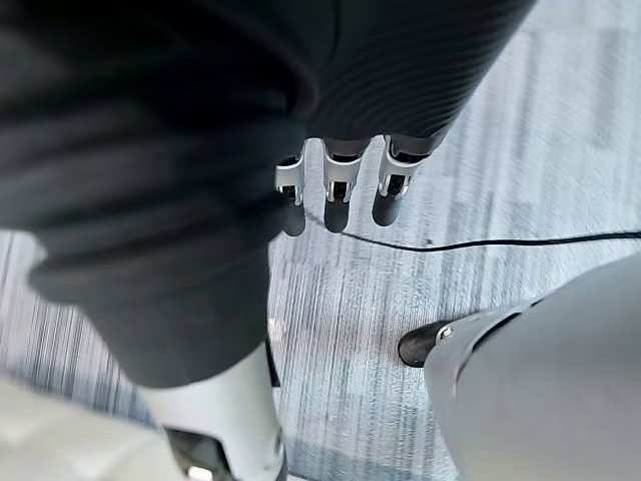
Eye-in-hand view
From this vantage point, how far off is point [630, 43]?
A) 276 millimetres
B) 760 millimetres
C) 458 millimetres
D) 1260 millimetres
C) 458 millimetres
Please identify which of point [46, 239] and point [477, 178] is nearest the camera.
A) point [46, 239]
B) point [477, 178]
A) point [46, 239]
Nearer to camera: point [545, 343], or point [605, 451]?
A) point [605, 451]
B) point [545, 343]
A) point [605, 451]
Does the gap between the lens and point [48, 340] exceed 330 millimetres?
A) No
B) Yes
B) Yes
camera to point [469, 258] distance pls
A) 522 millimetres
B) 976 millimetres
A) 522 millimetres
